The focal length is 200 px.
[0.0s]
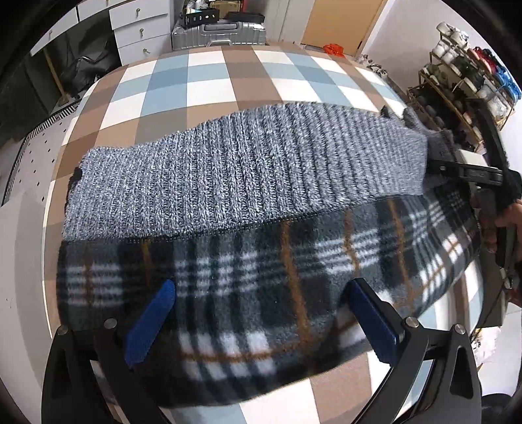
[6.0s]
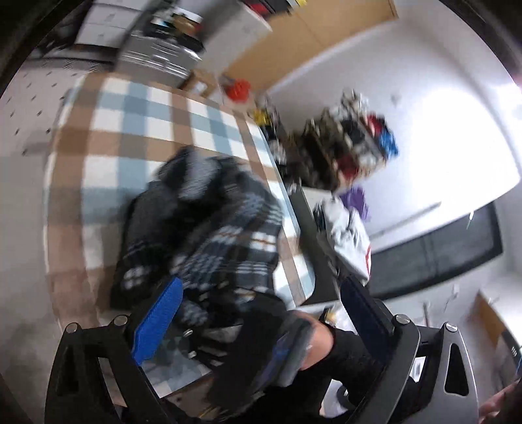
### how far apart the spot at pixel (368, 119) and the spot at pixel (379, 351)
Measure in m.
1.641 metres

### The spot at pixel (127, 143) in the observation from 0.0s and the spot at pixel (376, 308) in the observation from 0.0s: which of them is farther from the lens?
the spot at pixel (127, 143) in the observation from 0.0s

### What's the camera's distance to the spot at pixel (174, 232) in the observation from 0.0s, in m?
Its depth is about 0.099 metres.

